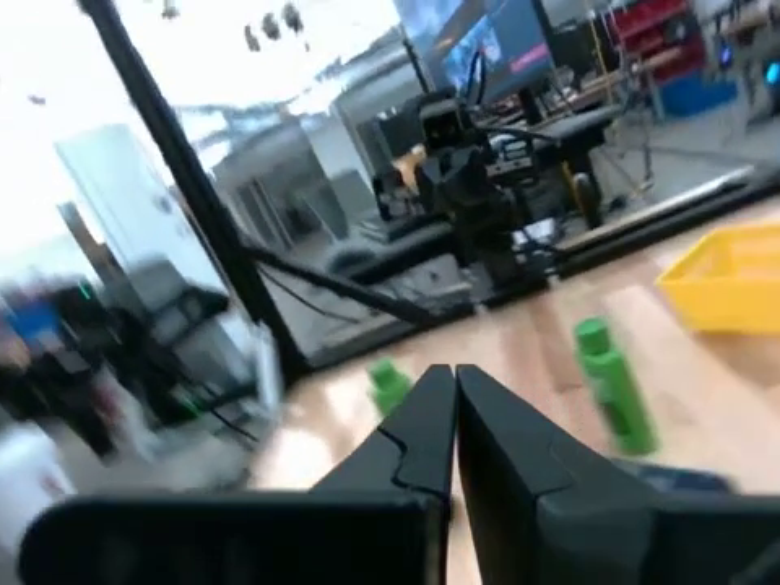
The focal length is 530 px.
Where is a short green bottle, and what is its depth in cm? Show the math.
Pixel: (603, 363)
Endpoints: (584, 320), (643, 454)
Size in pixels = √((643 − 584)² + (454 − 320)²) = 146 px
Real size ≈ 10.2 cm
Distance = focal length × real size ÷ size in pixels = 530 × 10.2 ÷ 146 = 37.0 cm
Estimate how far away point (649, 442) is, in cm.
36.4
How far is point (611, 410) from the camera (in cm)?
35.7
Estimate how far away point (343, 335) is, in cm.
91.2
